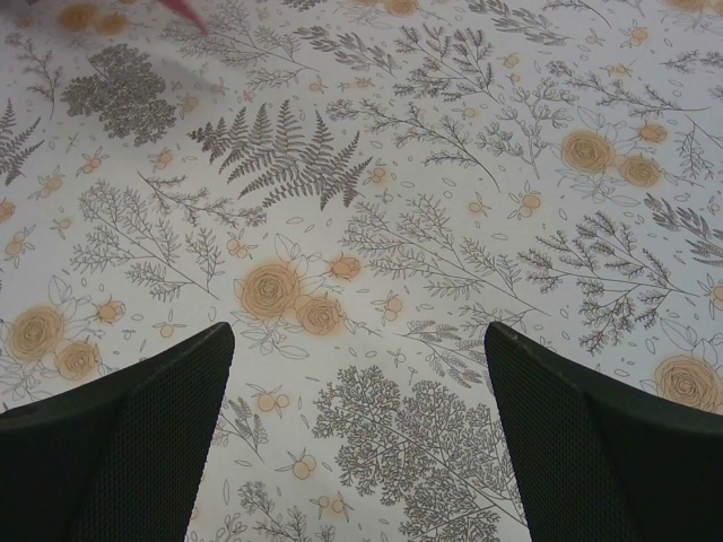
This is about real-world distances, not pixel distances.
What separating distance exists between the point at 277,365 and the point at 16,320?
198mm

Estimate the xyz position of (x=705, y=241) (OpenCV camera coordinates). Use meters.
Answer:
(0.242, -0.025, 0.309)

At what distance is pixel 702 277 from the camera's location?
0.30 m

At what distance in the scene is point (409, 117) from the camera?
0.36 meters

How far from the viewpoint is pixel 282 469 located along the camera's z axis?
27.1 centimetres

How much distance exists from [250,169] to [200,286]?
0.336ft

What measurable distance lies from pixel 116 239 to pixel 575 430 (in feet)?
1.13

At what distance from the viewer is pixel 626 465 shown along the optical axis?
2.75 inches

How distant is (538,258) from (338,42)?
0.864ft

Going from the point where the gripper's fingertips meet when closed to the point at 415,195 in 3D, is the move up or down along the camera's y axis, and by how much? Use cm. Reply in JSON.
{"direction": "up", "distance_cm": 8.0}

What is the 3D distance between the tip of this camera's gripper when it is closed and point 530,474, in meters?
0.07

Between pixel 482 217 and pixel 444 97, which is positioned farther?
pixel 444 97

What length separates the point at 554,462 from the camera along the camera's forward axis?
0.10 m

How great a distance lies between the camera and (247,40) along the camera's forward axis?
409 mm

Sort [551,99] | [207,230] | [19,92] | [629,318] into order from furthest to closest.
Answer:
1. [19,92]
2. [551,99]
3. [207,230]
4. [629,318]

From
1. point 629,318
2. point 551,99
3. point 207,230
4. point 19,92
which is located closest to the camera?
point 629,318

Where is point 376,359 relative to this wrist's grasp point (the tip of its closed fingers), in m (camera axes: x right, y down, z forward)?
(0.011, 0.036, 0.144)

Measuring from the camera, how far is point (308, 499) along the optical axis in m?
0.26

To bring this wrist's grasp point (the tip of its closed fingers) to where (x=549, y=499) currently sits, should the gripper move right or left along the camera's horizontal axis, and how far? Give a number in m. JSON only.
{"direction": "right", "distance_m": 0.043}

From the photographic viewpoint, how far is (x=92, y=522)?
0.242 ft

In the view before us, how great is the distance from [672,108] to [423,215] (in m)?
0.22

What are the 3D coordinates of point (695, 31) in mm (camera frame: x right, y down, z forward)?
(288, -212, 381)

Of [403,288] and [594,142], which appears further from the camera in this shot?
[594,142]

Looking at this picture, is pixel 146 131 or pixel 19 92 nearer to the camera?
pixel 146 131

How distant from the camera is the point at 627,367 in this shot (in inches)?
11.07

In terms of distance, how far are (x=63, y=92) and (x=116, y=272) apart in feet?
0.66

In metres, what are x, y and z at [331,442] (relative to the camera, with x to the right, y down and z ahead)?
(-0.019, 0.103, 0.276)
